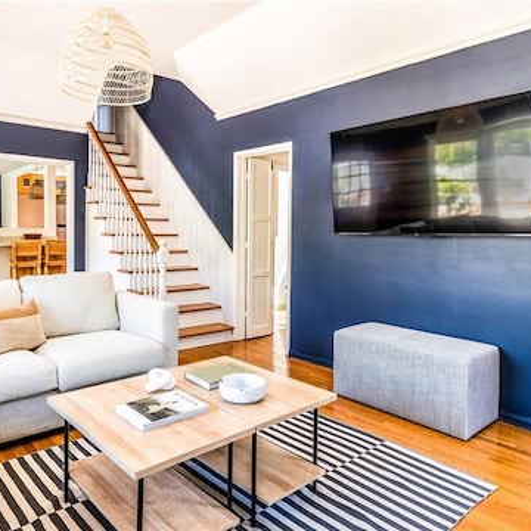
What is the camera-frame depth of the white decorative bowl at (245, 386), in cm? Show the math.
Opposite edges: (218, 388), (266, 388)
Actual span parallel to the image plane ≈ 21.5 cm
Apparent span = 266 - 218 = 48 px
Focal length ≈ 460 px
Distance from the camera = focal length * actual span / apparent span = 460 * 21.5 / 48 = 206.0 cm
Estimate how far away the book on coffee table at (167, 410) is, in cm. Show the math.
Opposite edges: (115, 411), (207, 405)
Actual span parallel to the image plane ≈ 37.2 cm
Apparent span = sqrt((207 - 115)^2 + (411 - 405)^2) = 92 px
Distance from the camera = focal length * actual span / apparent span = 460 * 37.2 / 92 = 186.0 cm
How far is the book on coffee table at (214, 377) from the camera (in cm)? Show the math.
Opposite edges: (191, 382), (246, 369)
Actual span parallel to the image plane ≈ 28.0 cm
Apparent span = sqrt((246 - 191)^2 + (382 - 369)^2) = 57 px
Distance from the camera = focal length * actual span / apparent span = 460 * 28.0 / 57 = 226.0 cm
